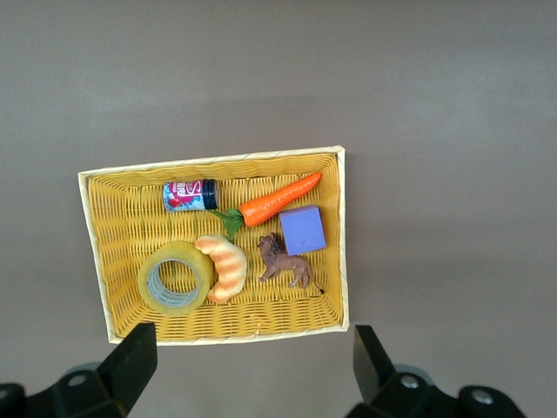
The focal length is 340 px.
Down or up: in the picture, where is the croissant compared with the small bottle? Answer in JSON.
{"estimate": "down"}

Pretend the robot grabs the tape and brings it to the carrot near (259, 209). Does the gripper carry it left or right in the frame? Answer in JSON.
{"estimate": "right"}

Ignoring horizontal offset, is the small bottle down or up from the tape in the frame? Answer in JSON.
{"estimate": "up"}

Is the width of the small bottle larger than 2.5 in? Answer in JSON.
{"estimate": false}

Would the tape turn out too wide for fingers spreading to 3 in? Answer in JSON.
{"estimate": true}

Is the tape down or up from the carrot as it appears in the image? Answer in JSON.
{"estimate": "down"}

